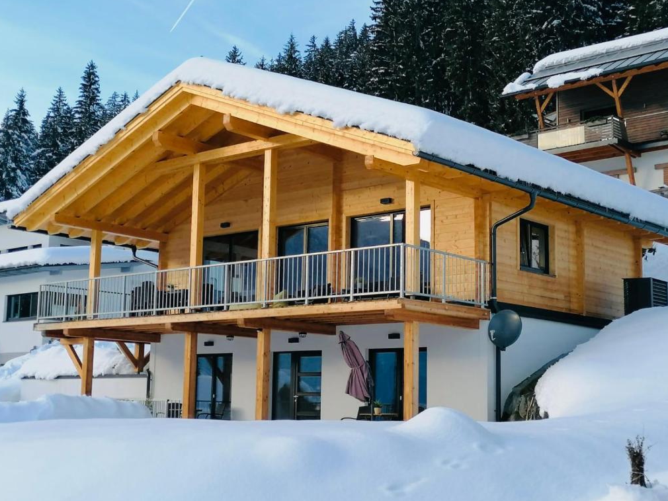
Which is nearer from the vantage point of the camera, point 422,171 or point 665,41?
point 422,171

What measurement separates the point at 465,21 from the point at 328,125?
36.5 metres

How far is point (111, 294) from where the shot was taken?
21119 millimetres

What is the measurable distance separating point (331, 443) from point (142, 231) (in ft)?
45.1

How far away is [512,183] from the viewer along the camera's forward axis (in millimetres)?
13901

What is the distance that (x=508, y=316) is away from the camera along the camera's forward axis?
46.0ft

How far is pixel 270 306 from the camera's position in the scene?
15.0 metres

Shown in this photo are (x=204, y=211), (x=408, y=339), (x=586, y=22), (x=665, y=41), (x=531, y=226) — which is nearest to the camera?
(x=408, y=339)

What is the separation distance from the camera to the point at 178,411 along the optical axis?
62.3ft

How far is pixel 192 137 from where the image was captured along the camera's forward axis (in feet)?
57.1

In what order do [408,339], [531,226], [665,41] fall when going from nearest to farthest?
[408,339] < [531,226] < [665,41]

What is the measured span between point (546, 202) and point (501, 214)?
114 centimetres

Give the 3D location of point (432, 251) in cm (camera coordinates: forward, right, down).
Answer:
(1351, 150, 2)

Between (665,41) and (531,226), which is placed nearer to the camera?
(531,226)

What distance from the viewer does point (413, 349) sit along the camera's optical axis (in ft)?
43.9

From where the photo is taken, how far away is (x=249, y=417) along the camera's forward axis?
17.8m

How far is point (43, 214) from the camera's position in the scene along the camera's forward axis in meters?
18.9

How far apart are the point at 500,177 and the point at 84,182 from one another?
8.91 m

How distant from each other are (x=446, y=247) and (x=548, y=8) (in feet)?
109

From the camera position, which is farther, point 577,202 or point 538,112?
point 538,112

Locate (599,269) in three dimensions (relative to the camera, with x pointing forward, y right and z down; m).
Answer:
(17.77, 5.35, 0.37)

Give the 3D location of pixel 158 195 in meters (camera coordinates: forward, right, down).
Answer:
(19.10, -3.80, -1.19)

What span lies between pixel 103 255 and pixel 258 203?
55.0 ft
